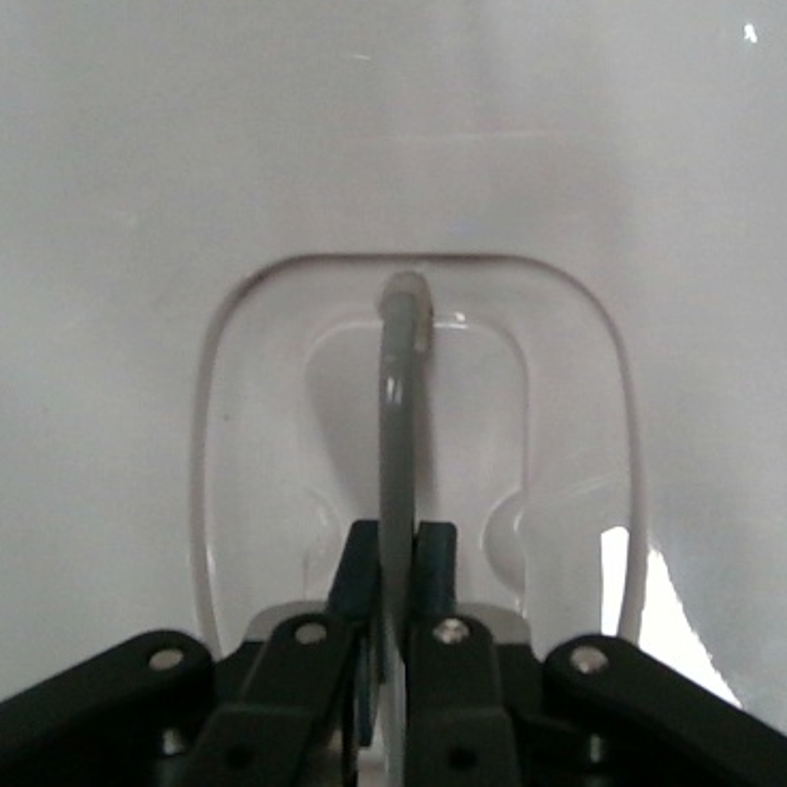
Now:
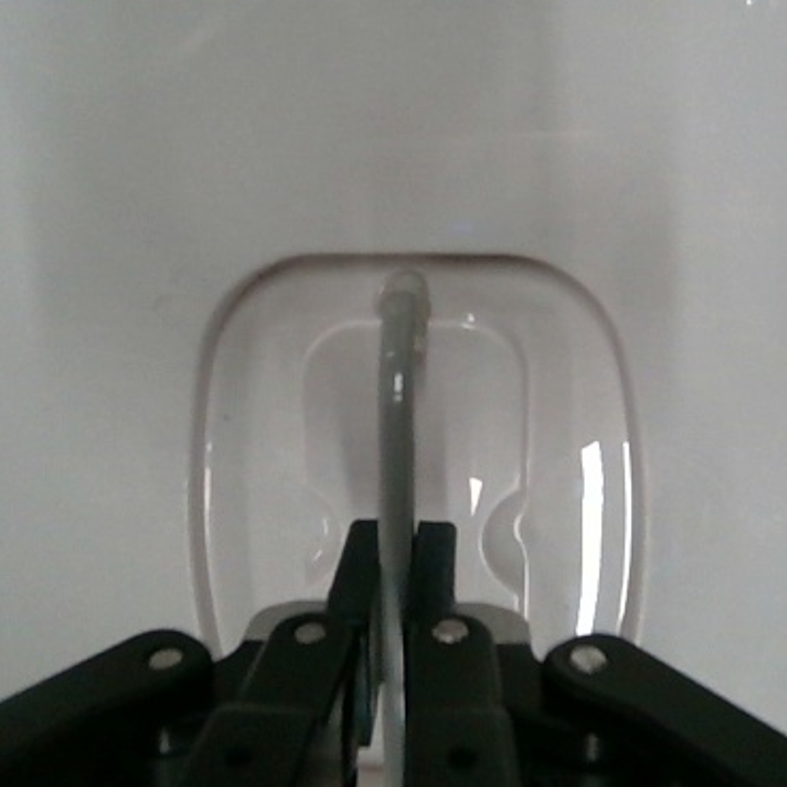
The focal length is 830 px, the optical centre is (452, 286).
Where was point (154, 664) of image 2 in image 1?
on the gripper
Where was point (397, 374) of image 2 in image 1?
moved
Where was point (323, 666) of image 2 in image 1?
on the gripper
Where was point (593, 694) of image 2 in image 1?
on the gripper
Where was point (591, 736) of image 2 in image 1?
on the gripper
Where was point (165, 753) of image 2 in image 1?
on the gripper
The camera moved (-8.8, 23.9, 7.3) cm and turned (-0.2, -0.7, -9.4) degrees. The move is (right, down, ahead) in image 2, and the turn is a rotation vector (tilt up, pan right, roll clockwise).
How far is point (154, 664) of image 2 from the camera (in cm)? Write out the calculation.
Match in image 1: it moves with the camera, so can't triangulate
Estimated depth ≈ 10.9 cm
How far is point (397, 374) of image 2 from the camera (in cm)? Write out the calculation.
Match in image 1: it moved, so can't triangulate
Estimated depth ≈ 16.1 cm
